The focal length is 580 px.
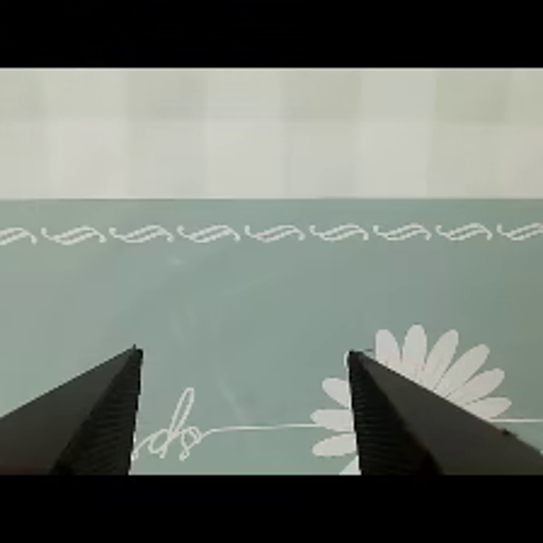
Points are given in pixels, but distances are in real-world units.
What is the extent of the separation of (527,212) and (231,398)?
7.56 inches

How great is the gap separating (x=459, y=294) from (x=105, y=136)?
0.679 ft

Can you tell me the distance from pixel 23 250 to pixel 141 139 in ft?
0.27

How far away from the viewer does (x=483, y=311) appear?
32.8 cm

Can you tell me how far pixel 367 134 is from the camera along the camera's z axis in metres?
0.30

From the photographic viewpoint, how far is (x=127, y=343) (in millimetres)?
313

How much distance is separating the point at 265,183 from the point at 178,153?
0.153 ft

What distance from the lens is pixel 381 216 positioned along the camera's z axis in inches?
12.21

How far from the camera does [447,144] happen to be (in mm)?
305

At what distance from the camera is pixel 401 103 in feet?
0.98

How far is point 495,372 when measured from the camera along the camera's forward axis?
13.26 inches

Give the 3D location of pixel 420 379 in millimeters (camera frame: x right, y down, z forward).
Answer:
(96, 56, 333)

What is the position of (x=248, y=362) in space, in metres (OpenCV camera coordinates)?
(-0.002, 0.045, 0.322)

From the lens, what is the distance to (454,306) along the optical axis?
325 millimetres

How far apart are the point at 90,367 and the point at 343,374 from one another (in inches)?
5.48

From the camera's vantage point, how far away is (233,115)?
0.29 metres

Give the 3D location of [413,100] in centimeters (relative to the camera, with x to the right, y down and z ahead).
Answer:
(8.2, -9.2, 29.8)

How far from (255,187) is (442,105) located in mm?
105
